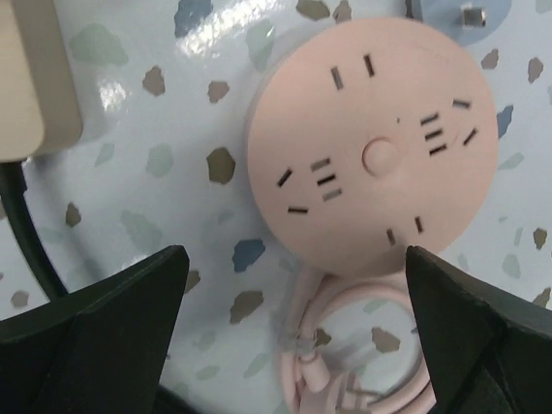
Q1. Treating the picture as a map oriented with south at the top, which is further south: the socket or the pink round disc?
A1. the socket

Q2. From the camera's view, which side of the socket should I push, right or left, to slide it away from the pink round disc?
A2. right

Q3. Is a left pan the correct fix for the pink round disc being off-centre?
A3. no

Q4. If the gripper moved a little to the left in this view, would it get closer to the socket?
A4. yes

